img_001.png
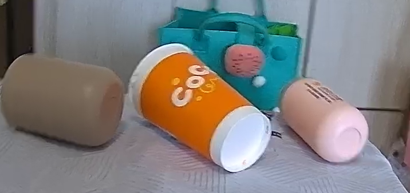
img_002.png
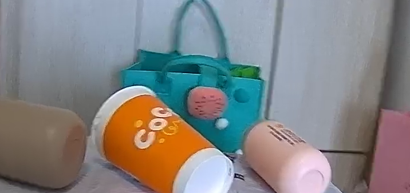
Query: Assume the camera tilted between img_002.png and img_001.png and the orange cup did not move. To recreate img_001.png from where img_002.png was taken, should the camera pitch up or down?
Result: Down.
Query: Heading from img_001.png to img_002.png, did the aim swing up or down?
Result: Up.
